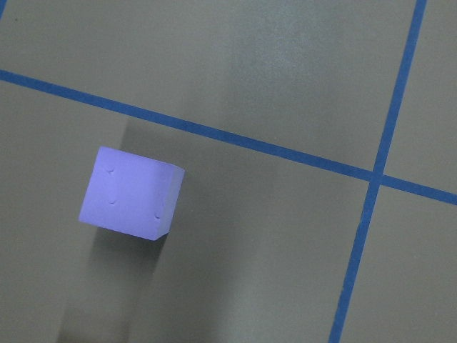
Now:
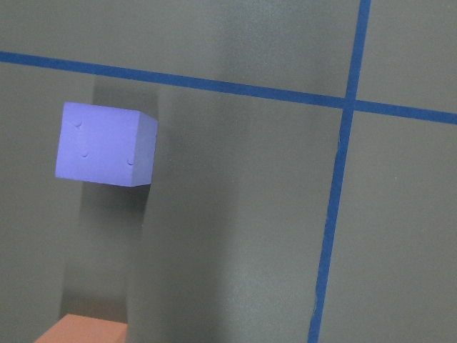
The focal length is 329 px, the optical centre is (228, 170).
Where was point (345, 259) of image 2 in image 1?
[356, 334]
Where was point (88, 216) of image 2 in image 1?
[99, 257]
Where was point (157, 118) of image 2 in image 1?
[184, 167]
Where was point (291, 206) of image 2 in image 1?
[308, 273]
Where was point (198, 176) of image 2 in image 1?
[218, 231]
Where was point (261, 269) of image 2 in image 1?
[270, 335]
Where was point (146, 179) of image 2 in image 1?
[166, 229]
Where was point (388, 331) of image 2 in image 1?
out of view
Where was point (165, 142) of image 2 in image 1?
[188, 192]
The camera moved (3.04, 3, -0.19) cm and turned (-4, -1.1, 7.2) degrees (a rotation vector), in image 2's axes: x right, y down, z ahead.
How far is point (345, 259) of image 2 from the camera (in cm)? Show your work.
In image 1: (356, 334)
Lens distortion: small
With the camera's turn undone = (356, 334) rotated by (4, 1.1, -7.2) degrees = (377, 290)
Disparity in x = 377 - 345 = 32 px
Pixels from centre = 377 - 228 = 149 px
Depth = (focal length * move right - pixels from centre * move ahead) / disparity = (329 * 3.04 - 149 * (-0.19)) / 32 = (1000.16 - (-28.31)) / 32 = 1028.47 / 32 = 32.1 cm
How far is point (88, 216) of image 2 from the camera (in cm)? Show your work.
In image 1: (99, 257)
Lens distortion: small
With the camera's turn undone = (99, 257) rotated by (4, 1.1, -7.2) degrees = (119, 247)
Disparity in x = 119 - 88 = 31 px
Pixels from centre = 119 - 228 = -109 px
Depth = (focal length * move right - pixels from centre * move ahead) / disparity = (329 * 3.04 - (-109) * (-0.19)) / 31 = (1000.16 - 20.71) / 31 = 979.45 / 31 = 31.6 cm
